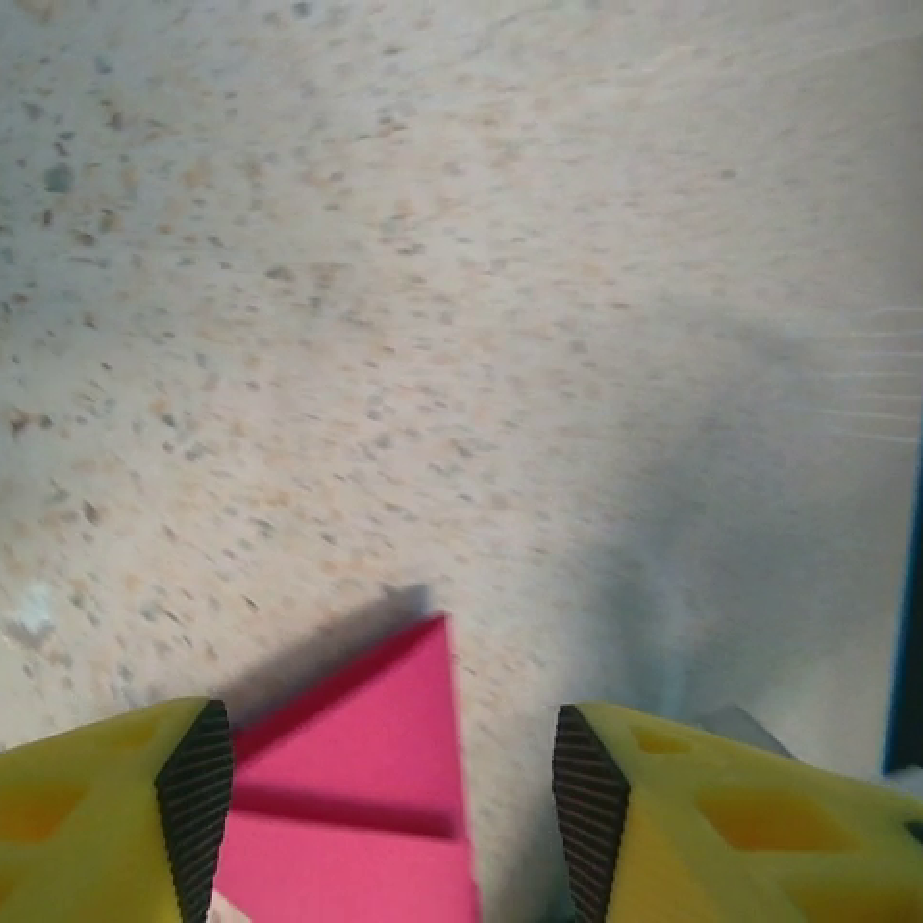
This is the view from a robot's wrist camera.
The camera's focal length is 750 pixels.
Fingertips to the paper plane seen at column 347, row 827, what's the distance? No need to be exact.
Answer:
About 0.09 m.
